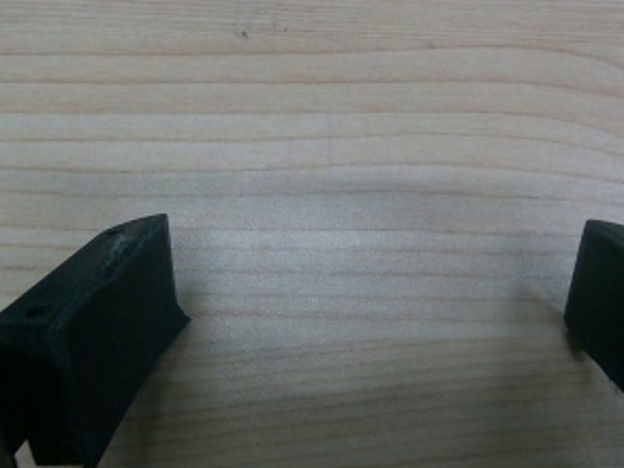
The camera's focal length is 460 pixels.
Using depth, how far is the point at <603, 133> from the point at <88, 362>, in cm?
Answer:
12.6
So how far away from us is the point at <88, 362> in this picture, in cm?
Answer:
6.4
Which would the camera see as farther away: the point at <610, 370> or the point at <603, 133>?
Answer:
point at <603, 133>
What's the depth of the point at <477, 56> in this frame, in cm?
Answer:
12.8
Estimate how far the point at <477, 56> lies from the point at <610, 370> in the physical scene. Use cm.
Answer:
8.9
